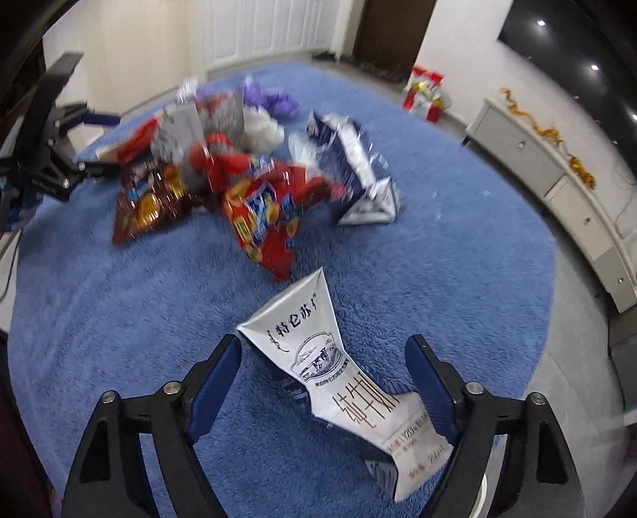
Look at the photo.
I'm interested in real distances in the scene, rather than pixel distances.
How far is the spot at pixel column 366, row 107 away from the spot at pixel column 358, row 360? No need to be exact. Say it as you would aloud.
three hundred thirty-six millimetres
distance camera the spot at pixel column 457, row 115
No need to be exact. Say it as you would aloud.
one thousand two hundred eighty-two millimetres
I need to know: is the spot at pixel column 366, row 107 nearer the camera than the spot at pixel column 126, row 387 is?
nope
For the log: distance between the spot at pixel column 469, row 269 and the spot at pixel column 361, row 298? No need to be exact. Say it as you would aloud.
one hundred four millimetres
